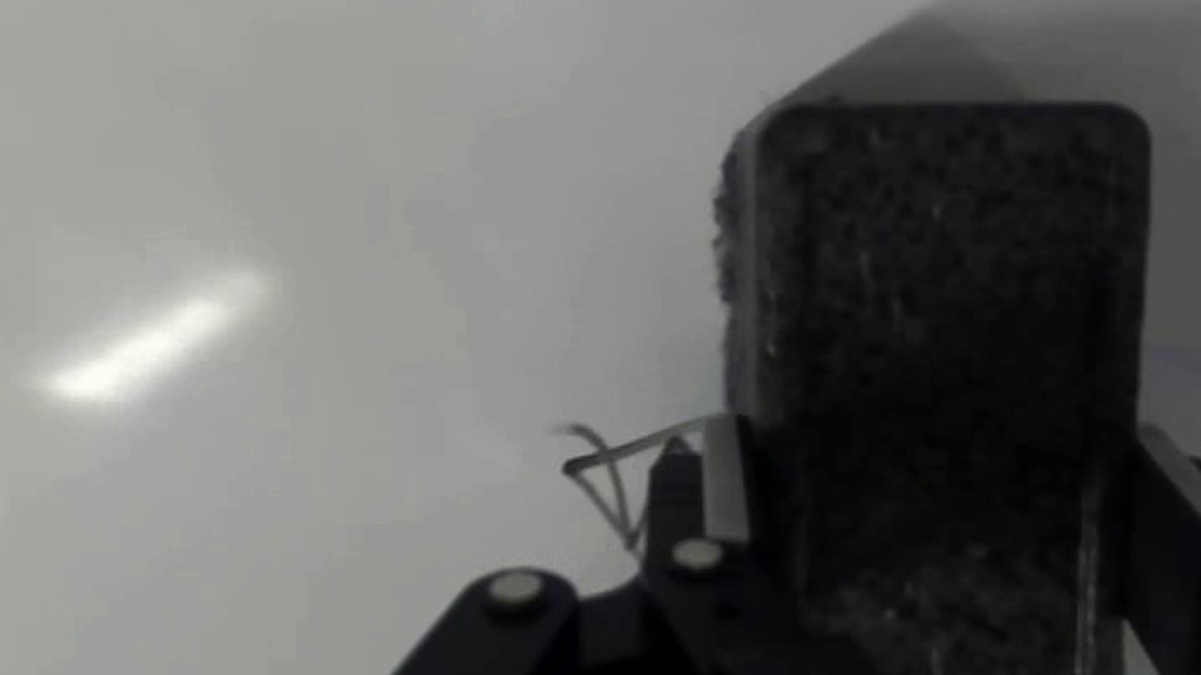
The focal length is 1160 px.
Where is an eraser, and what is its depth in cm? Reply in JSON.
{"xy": [954, 263], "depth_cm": 14.8}
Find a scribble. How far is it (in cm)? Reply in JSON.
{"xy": [609, 460], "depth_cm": 20.2}
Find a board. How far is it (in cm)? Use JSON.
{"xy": [309, 78], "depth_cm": 18.6}
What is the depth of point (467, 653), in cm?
10.8
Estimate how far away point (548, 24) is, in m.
0.184
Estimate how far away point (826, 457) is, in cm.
15.0
